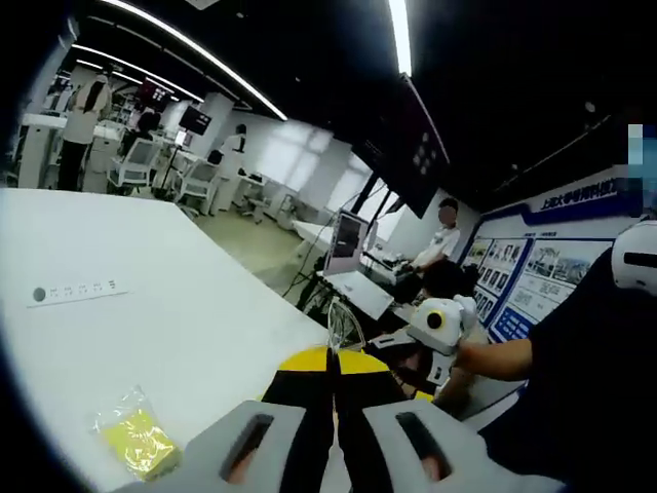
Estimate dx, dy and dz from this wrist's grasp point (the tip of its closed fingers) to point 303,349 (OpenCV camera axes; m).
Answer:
(-0.071, 0.207, 0.374)

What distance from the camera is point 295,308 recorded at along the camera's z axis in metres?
0.662

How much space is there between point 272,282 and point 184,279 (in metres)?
1.933

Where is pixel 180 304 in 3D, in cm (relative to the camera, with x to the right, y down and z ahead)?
(-34.6, 13.1, 39.1)

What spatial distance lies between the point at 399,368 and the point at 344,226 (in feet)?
1.885

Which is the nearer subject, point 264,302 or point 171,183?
point 264,302

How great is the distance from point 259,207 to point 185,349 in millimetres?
4164

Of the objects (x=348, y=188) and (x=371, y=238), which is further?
(x=348, y=188)

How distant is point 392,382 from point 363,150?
602 millimetres

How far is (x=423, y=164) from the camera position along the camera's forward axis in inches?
30.64

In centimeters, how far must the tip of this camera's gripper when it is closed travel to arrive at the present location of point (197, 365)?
33.0

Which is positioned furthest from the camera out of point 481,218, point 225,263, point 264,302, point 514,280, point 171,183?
point 481,218

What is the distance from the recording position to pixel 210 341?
35.9 cm

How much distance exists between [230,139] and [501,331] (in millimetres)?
4059

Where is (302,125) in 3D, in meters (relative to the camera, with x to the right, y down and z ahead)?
(-0.756, -2.998, 4.768)

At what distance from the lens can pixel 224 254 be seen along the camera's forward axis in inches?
28.98

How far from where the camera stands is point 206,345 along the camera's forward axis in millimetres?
343

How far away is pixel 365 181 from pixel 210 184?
3140mm

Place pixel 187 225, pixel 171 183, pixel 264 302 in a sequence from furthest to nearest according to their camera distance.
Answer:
pixel 171 183
pixel 187 225
pixel 264 302

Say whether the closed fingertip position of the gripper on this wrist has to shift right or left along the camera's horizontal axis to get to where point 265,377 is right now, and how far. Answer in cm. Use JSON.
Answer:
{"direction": "left", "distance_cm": 12.9}

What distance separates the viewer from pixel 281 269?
281.2 centimetres

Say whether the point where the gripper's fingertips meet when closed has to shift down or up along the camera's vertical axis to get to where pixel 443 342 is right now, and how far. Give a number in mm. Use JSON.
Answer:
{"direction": "down", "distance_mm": 70}

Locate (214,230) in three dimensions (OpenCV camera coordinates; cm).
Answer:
(-168.2, -22.8, 274.9)

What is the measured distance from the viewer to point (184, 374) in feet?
0.828

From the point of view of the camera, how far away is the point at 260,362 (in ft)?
1.270

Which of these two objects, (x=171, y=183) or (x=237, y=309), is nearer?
(x=237, y=309)

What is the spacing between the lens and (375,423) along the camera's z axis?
0.044 metres
